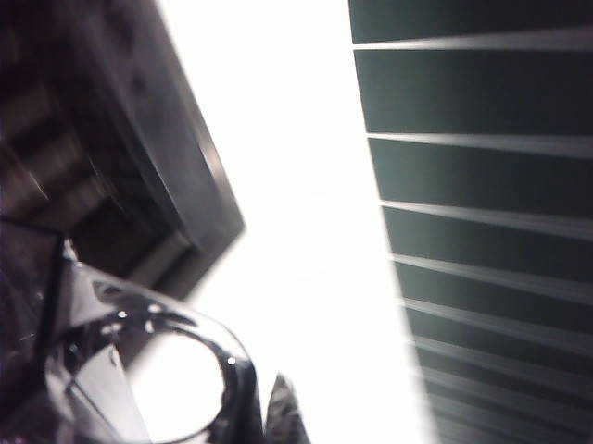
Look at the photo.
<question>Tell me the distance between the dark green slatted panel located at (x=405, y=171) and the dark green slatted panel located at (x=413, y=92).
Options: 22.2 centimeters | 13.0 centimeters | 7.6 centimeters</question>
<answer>7.6 centimeters</answer>
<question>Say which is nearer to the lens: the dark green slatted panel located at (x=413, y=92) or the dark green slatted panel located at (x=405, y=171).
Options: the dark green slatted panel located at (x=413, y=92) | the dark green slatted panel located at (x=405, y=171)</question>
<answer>the dark green slatted panel located at (x=413, y=92)</answer>
